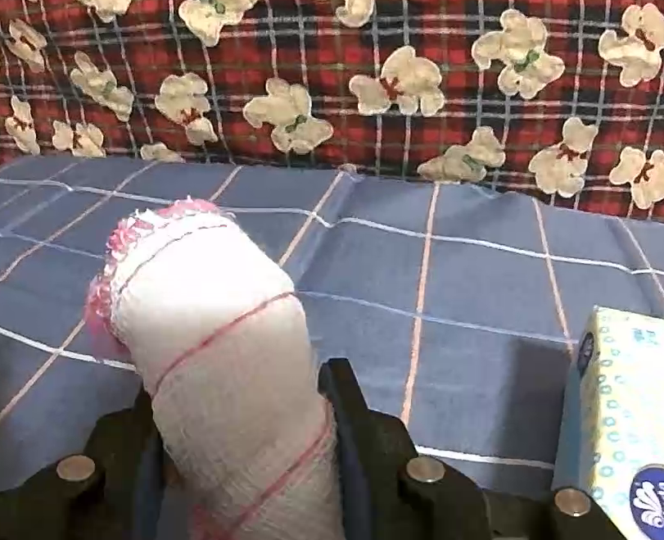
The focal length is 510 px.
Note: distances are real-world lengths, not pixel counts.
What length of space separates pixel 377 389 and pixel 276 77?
0.914ft

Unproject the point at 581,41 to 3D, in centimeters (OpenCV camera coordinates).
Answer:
(20.7, -17.4, 33.7)

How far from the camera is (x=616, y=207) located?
0.42 meters

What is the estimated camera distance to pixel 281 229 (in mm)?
355

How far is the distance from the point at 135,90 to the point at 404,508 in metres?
0.45

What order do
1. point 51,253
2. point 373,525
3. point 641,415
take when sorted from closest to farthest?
point 373,525 < point 641,415 < point 51,253

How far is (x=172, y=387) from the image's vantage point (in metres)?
0.09

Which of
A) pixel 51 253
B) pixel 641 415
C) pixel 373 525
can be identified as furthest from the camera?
pixel 51 253

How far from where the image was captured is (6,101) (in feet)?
1.57

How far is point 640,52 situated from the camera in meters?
0.33

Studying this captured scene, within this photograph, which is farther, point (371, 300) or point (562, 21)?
point (562, 21)

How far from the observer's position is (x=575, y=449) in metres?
0.16

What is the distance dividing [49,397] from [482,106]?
0.37 metres

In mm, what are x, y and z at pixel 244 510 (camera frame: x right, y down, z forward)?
(-15, 46, 87)

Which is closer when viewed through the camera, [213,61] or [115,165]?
[213,61]

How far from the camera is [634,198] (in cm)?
41.1

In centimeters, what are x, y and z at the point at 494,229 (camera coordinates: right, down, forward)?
(12.5, -2.9, 36.8)

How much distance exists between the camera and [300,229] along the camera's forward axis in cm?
35.6

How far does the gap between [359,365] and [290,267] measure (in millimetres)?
93

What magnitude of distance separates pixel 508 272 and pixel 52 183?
40.2cm

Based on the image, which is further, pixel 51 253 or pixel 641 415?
pixel 51 253

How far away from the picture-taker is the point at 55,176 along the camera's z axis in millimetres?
432

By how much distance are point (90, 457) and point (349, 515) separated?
48 millimetres
